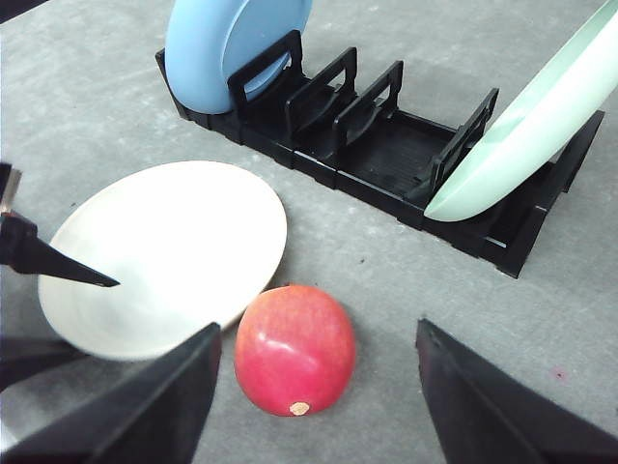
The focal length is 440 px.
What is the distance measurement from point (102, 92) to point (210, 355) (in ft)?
1.81

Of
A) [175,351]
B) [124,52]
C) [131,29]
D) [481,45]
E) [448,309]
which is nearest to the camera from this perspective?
[175,351]

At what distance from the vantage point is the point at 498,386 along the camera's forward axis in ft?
0.29

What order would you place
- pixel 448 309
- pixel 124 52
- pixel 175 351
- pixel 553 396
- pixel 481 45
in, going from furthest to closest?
pixel 124 52
pixel 481 45
pixel 448 309
pixel 553 396
pixel 175 351

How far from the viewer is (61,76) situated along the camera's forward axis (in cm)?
59.5

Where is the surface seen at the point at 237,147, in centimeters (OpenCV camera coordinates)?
(-8.6, -8.9, 46.7)

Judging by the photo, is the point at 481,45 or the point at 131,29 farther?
the point at 131,29

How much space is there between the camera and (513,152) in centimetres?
23.0

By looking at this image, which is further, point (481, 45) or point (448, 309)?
point (481, 45)

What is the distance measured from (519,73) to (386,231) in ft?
0.88

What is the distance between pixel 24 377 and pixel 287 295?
18.2cm

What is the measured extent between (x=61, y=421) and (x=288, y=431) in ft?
0.76

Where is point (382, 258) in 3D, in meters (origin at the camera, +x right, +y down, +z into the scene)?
(0.054, 0.023, 0.360)

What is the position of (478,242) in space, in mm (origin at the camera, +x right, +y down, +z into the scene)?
(125, 9, 339)

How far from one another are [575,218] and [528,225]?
10.1 centimetres

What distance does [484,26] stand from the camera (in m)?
0.56

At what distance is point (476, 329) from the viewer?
314 millimetres

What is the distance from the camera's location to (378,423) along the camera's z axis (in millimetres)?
283

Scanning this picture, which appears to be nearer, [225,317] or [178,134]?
[225,317]

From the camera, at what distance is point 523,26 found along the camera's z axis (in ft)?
1.81

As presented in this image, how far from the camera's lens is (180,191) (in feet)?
1.40

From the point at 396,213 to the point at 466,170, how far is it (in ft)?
0.26

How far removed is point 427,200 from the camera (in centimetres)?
35.8
